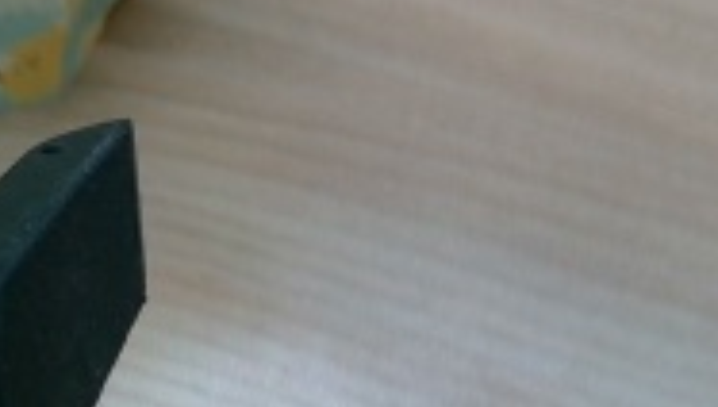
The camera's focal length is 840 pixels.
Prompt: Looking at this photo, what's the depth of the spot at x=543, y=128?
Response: 197 mm

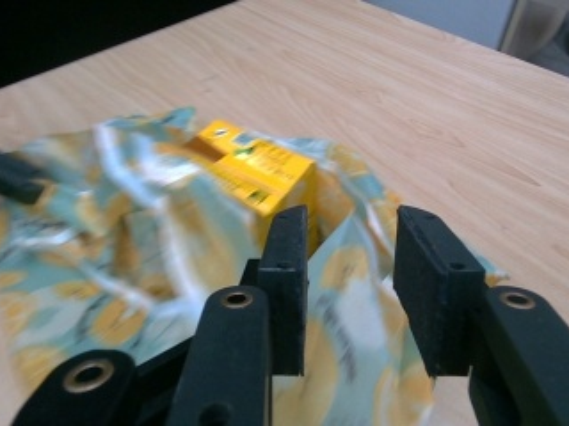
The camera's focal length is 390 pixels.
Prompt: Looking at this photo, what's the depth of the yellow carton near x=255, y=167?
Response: 185 mm

